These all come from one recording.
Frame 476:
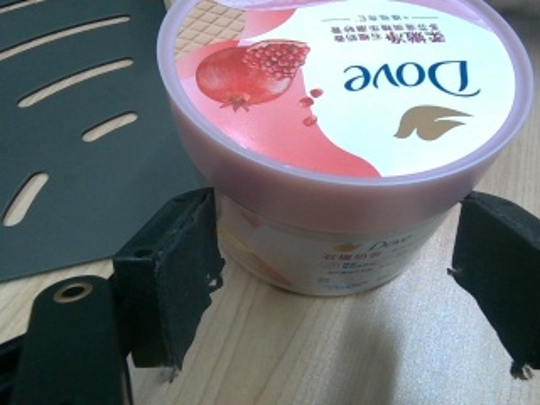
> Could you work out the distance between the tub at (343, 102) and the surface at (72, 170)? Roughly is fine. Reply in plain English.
Straight-line distance, the tub at (343, 102) to the surface at (72, 170): 13 cm.
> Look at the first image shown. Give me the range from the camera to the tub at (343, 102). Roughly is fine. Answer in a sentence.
Measured from the camera, the tub at (343, 102) is 8 cm away.
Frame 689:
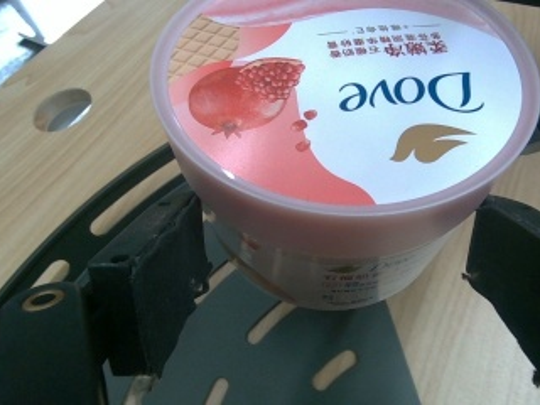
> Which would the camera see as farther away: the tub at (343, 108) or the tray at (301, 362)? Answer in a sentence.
Between the tub at (343, 108) and the tray at (301, 362), the one lying at greater depth is the tray.
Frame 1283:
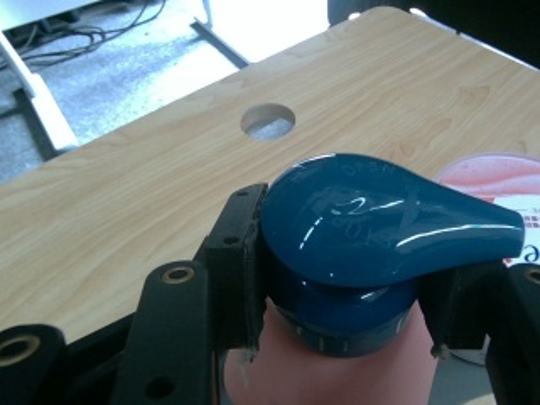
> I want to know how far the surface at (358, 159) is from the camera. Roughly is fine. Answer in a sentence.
Seen from the camera, the surface at (358, 159) lies at a depth of 9 cm.
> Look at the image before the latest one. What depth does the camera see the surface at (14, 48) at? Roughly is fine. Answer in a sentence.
The distance between the lens and the surface at (14, 48) is 153 cm.
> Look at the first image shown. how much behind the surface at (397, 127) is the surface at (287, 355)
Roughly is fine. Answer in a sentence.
The depth gap between the surface at (397, 127) and the farther surface at (287, 355) is 5 cm.
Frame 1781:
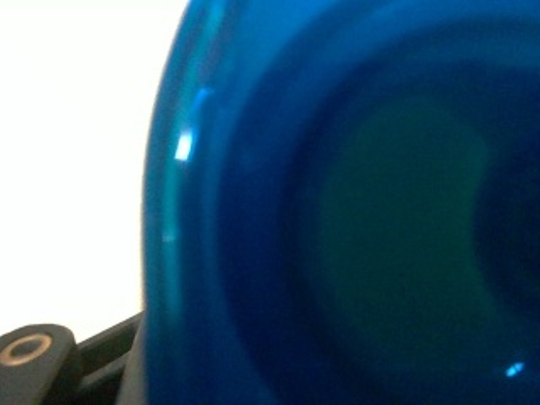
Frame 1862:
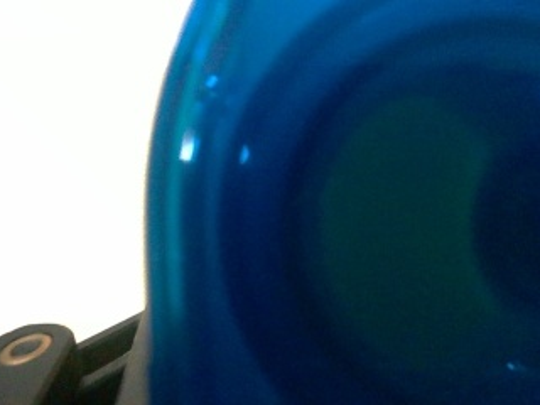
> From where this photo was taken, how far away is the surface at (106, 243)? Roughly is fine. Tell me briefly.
The surface at (106, 243) sits 23 cm from the camera.
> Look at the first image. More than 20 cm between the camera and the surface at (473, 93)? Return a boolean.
False
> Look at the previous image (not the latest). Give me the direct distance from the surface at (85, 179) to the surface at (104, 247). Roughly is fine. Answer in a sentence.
The direct distance between the surface at (85, 179) and the surface at (104, 247) works out to 5 cm.
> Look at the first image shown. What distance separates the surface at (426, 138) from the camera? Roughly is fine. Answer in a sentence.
The range from the camera to the surface at (426, 138) is 7 cm.
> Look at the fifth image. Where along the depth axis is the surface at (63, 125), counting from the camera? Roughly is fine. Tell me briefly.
The depth of the surface at (63, 125) is 25 cm.
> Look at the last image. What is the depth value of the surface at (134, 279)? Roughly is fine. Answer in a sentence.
From where the picture was taken, the surface at (134, 279) is about 23 cm away.
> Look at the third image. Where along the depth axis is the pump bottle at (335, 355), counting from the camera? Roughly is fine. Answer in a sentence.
Judging by eye, the pump bottle at (335, 355) is 10 cm from the camera.
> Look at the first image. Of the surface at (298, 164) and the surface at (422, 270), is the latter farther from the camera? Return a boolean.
True
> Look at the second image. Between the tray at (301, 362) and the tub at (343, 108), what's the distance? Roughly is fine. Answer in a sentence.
A string stretched from the tray at (301, 362) to the tub at (343, 108) would measure 15 cm.
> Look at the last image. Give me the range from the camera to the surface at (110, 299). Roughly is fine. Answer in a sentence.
The range from the camera to the surface at (110, 299) is 23 cm.
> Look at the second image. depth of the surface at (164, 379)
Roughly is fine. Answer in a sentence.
Measured from the camera, the surface at (164, 379) is 19 cm away.
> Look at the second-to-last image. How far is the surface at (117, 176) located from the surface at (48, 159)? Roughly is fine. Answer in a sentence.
The actual distance between the surface at (117, 176) and the surface at (48, 159) is close to 5 cm.
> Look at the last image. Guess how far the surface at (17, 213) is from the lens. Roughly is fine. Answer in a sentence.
Judging by eye, the surface at (17, 213) is 24 cm from the camera.
